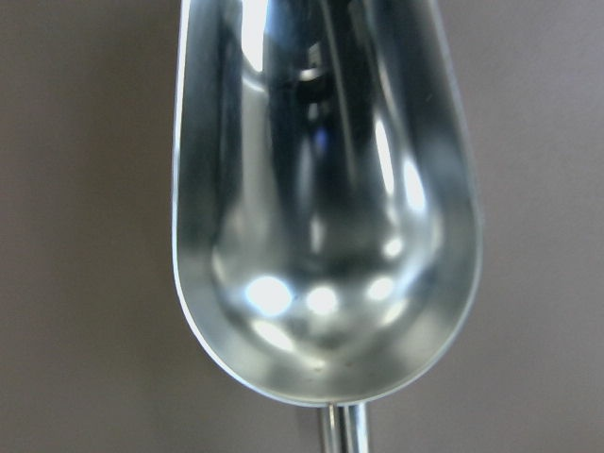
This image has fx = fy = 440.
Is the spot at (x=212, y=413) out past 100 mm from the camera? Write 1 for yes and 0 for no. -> 1
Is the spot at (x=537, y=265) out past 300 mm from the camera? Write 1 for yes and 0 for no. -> 0
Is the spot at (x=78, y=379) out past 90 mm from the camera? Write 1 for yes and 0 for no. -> 1
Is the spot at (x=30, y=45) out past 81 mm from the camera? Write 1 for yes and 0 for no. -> 1
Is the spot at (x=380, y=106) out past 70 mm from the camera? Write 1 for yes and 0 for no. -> 1
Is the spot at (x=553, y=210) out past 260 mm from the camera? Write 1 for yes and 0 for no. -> 0
